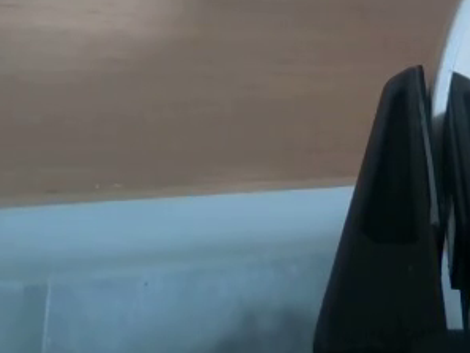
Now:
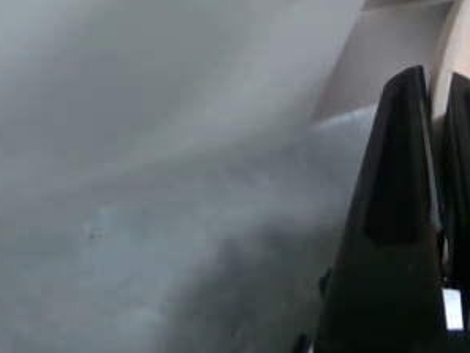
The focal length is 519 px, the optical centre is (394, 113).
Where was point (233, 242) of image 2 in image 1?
[253, 318]
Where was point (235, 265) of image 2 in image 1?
[249, 337]
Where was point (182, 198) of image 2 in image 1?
[223, 270]
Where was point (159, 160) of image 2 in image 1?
[214, 253]
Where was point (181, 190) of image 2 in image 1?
[224, 263]
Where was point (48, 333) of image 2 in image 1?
out of view
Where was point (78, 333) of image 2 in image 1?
out of view
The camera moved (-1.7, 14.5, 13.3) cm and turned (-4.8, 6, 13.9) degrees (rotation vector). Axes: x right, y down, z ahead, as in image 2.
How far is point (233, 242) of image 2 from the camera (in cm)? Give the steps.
Same point in image 1: (253, 318)
Lens distortion: small
Without the rotation = (253, 318) rotated by (4.8, -6, -13.9) degrees = (248, 309)
Shift in y = 309 − 242 = 67 px
Pixels from centre = 309 − 113 = 196 px
Depth = (focal length × move down − pixels from centre × move ahead) / shift = (519 × 14.5 − 196 × 13.3) / 67 = (7525.5 − 2606.8) / 67 = 4918.7 / 67 = 73.4 cm
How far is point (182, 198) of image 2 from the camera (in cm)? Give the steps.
Same point in image 1: (223, 270)
Lens distortion: small
Without the rotation = (223, 270) rotated by (4.8, -6, -13.9) degrees = (205, 272)
Shift in y = 272 − 198 = 74 px
Pixels from centre = 272 − 113 = 159 px
Depth = (focal length × move down − pixels from centre × move ahead) / shift = (519 × 14.5 − 159 × 13.3) / 74 = (7525.5 − 2114.7) / 74 = 5410.8 / 74 = 73.1 cm
